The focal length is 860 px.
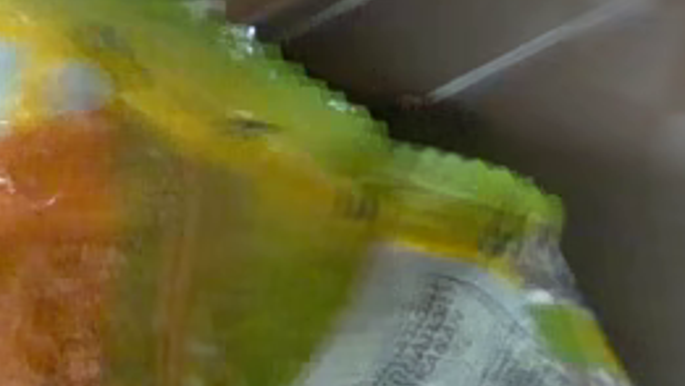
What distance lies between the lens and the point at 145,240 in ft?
0.268

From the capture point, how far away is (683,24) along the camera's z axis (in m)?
0.104

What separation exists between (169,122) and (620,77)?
0.056 meters

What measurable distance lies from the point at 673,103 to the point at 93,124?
6.7 centimetres

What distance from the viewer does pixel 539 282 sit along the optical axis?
3.03 inches

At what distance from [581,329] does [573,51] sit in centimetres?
4.3

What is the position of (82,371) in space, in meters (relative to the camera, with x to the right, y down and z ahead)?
(-0.024, 0.017, 0.081)

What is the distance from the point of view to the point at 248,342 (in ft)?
0.264

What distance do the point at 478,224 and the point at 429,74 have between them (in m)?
0.034

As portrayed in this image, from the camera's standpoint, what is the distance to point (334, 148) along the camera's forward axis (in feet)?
0.276

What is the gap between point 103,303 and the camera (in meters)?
0.082

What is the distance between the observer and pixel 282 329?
80 millimetres

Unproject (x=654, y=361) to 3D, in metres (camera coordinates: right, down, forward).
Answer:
(0.037, 0.020, 0.098)

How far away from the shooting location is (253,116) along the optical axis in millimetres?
84

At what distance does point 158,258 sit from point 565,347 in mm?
39

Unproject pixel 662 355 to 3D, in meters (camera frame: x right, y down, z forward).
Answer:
(0.038, 0.019, 0.098)

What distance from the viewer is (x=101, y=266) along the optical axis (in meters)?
0.082
